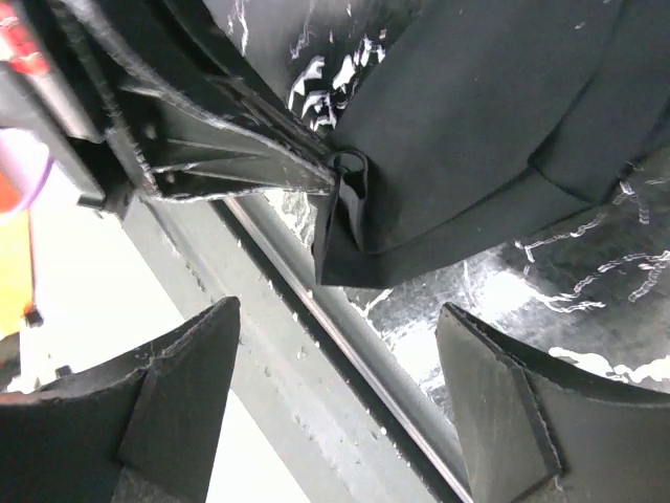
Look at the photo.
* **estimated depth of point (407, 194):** 185mm
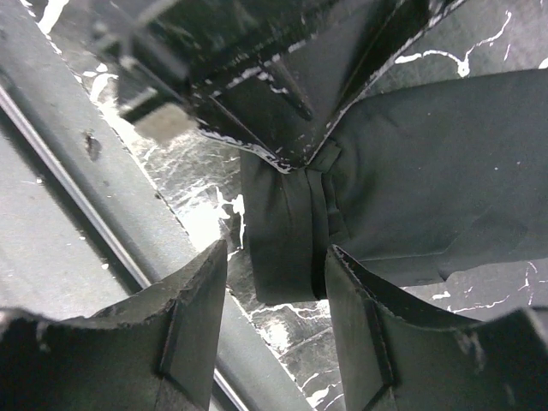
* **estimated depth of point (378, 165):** 152mm
